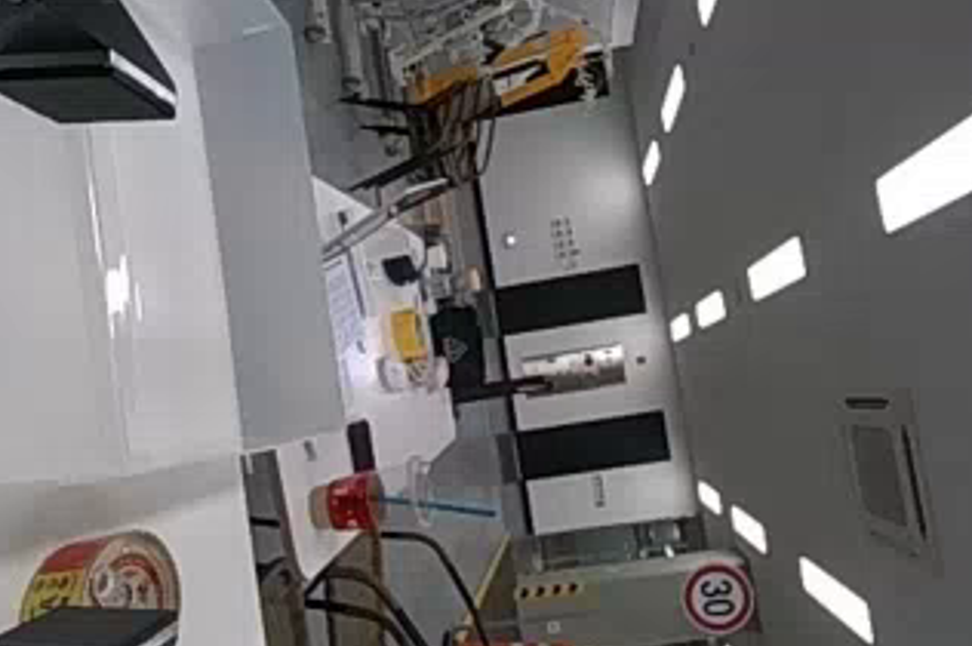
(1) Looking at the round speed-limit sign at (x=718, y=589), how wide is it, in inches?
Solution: The true width of the round speed-limit sign at (x=718, y=589) is 16.8 in.
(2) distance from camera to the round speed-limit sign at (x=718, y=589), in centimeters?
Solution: The camera is separated from the round speed-limit sign at (x=718, y=589) by 428.7 cm.
